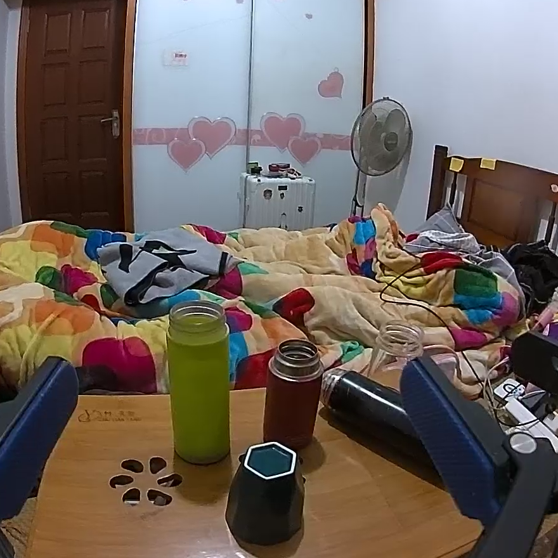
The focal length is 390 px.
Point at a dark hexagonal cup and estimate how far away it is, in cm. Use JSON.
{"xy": [267, 496], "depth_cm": 27.7}
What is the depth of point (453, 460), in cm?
8.1
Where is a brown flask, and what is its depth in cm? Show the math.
Position in the image: (292, 395)
Endpoints: (266, 391), (319, 398)
Apparent size = sqrt((319 - 266)^2 + (398 - 391)^2) = 53 px
Real size: about 5.8 cm
Distance from the camera = focal length * real size / apparent size = 390 * 5.8 / 53 = 42.7 cm
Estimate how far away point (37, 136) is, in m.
2.584
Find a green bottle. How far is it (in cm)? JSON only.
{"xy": [199, 382], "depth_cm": 36.0}
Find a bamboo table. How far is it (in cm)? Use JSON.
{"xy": [367, 557], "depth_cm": 26.5}
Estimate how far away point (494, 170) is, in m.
1.384
